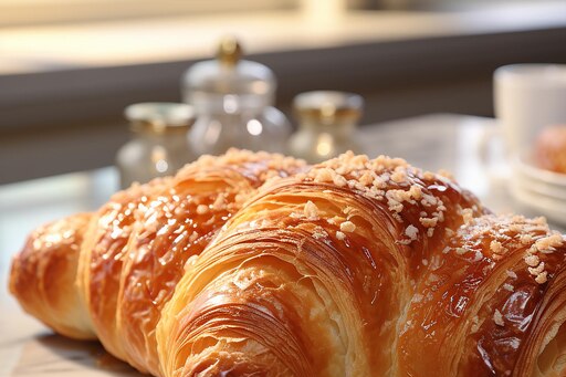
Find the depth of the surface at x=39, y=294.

Estimated at 764 millimeters.

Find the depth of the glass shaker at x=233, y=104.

Estimated at 1039 millimeters.

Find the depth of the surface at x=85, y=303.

Estimated at 752 millimeters.

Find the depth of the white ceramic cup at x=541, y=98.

Estimated at 1171 millimeters.

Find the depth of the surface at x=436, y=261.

Estimated at 694 millimeters.

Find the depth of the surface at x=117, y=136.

Estimated at 1440 millimeters.

